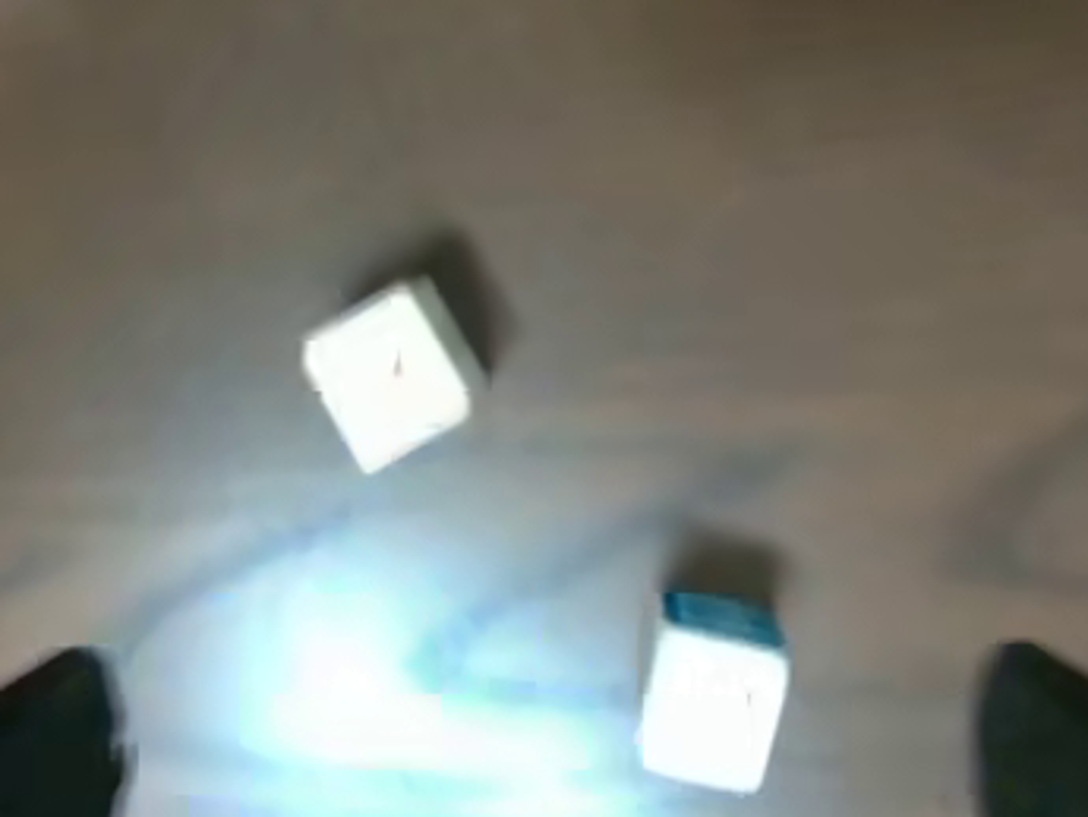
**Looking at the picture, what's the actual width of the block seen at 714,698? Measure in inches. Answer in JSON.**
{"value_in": 1.2}

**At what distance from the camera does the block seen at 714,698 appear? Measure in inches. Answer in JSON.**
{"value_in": 9.2}

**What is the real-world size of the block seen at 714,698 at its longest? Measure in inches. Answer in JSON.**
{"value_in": 1.7}

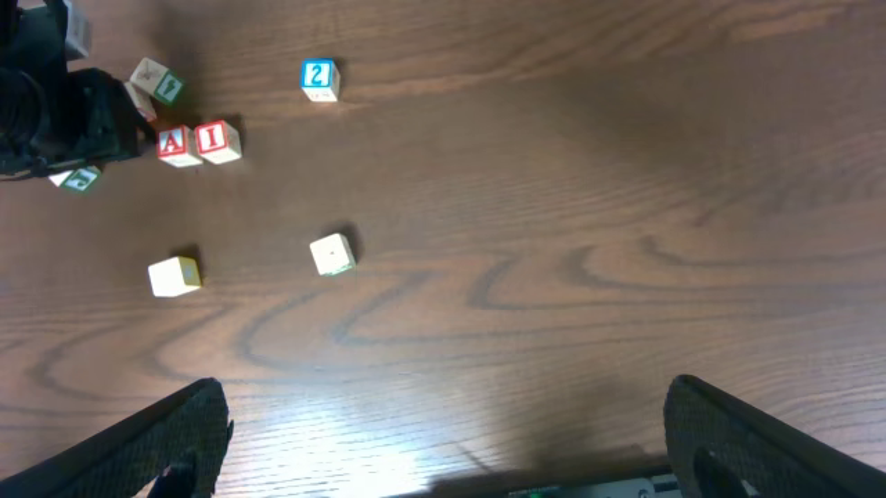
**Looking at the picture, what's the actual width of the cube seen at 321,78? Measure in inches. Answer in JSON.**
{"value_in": 1.4}

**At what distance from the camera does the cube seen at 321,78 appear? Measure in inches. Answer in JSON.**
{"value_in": 17.3}

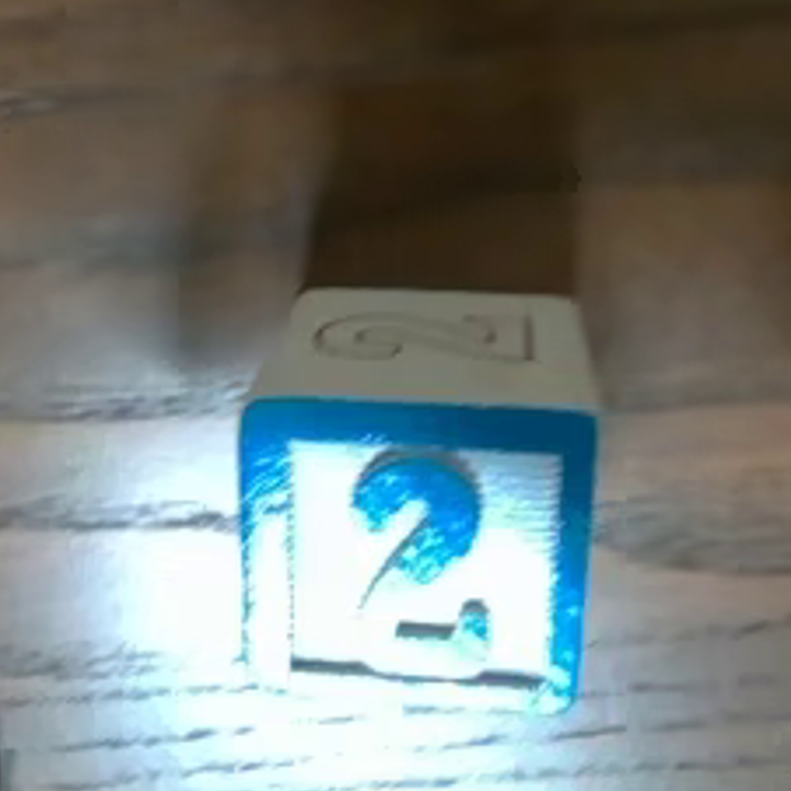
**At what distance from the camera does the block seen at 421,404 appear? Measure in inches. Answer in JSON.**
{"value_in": 3.6}

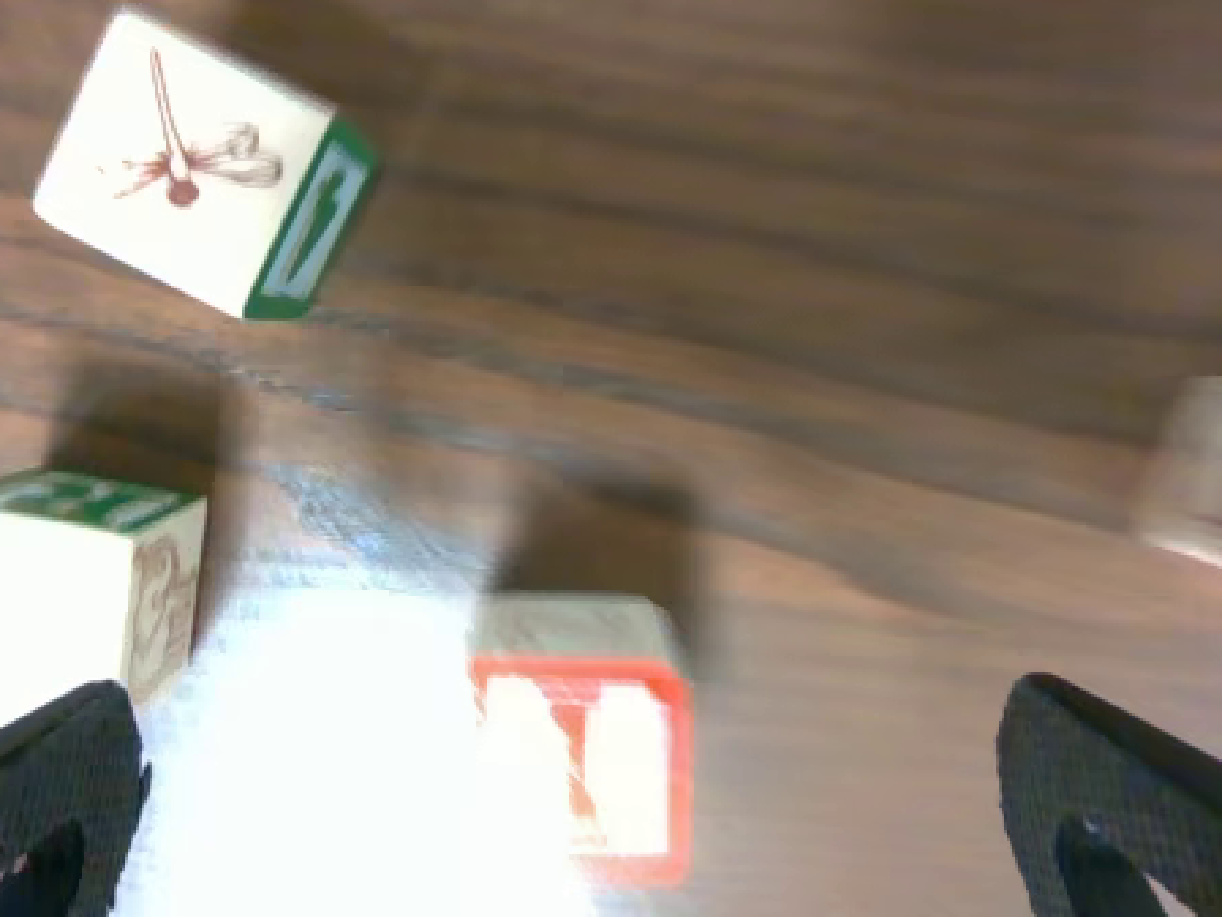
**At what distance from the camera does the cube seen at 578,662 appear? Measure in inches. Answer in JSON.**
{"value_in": 4.7}

